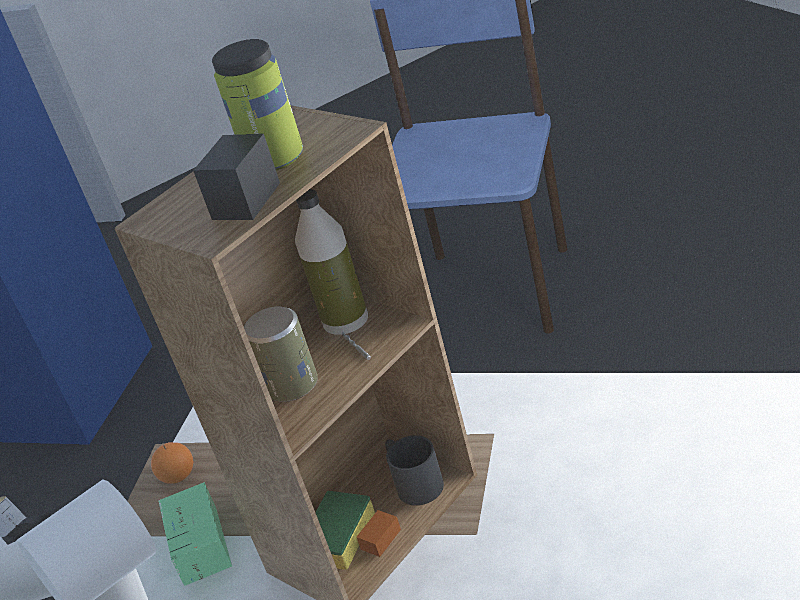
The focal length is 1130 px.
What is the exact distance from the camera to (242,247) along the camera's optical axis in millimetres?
1510

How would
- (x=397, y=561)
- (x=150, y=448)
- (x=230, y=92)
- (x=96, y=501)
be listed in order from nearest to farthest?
(x=96, y=501) → (x=230, y=92) → (x=397, y=561) → (x=150, y=448)

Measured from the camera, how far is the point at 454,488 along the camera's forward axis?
174.7 centimetres

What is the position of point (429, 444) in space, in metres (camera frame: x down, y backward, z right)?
(0.221, -1.733, 0.045)

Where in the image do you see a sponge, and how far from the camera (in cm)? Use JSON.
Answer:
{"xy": [343, 523], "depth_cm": 168.7}

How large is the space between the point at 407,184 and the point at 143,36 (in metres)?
1.569

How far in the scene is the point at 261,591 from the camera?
1679mm

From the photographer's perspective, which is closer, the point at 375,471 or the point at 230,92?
the point at 230,92

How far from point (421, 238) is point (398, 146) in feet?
1.693

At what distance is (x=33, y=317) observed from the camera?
2.923 metres

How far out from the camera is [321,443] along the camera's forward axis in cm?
173.2

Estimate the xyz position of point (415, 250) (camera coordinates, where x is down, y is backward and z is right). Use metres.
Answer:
(-0.066, -1.515, 0.021)

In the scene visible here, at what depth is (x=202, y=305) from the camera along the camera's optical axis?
4.321ft

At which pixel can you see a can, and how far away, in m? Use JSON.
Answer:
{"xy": [281, 353], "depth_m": 1.459}

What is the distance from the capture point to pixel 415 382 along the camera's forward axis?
1.709m

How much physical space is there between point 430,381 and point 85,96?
275.7cm

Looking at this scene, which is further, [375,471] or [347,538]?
[375,471]

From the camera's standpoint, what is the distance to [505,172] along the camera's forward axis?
9.554ft

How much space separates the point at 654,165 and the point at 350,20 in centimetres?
147.3
